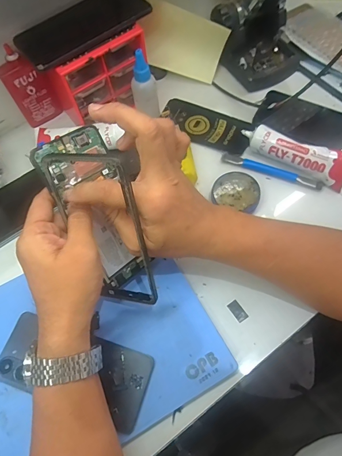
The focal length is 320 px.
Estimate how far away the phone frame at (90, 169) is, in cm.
30.0
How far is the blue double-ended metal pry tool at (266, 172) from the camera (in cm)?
44.5
